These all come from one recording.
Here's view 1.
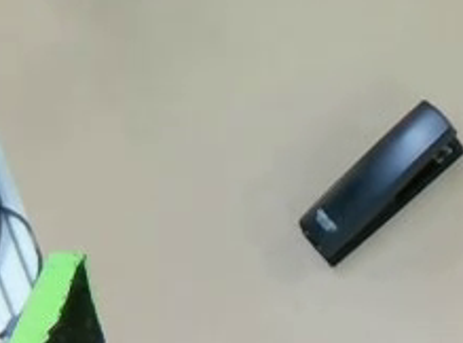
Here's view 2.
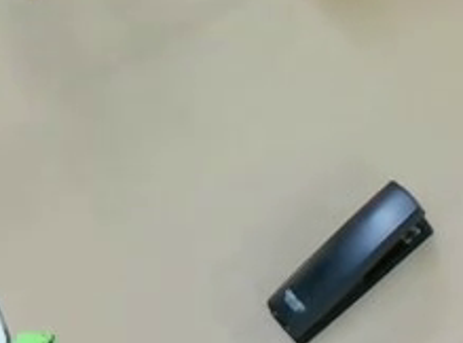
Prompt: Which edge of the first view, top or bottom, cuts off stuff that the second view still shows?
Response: top

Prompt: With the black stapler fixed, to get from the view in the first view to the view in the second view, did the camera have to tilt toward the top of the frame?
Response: yes

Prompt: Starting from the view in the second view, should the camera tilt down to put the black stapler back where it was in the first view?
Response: yes

